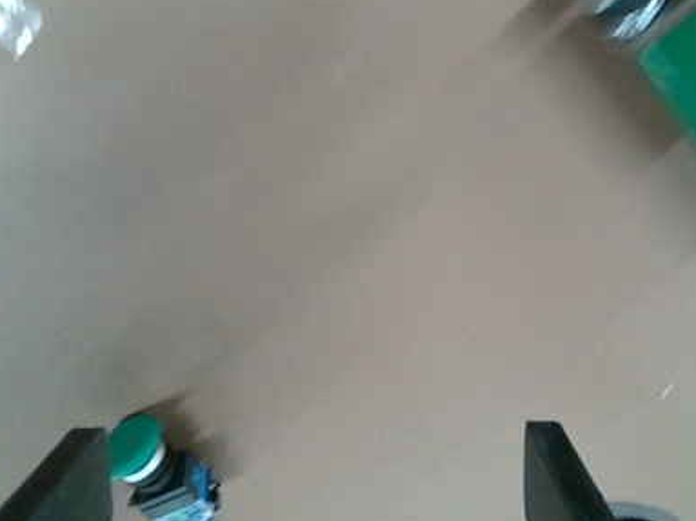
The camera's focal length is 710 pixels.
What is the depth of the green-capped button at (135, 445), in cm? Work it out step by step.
Actual span ≈ 3.2 cm
Edges: (132, 416), (138, 471)
Span in the image = √((138 - 132)² + (471 - 416)²) = 55 px
Distance from the camera = focal length · actual span / span in the image = 710 · 3.2 / 55 = 41.3 cm
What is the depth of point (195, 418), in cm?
41.7
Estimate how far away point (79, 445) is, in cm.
13.7
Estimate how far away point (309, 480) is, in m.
0.451
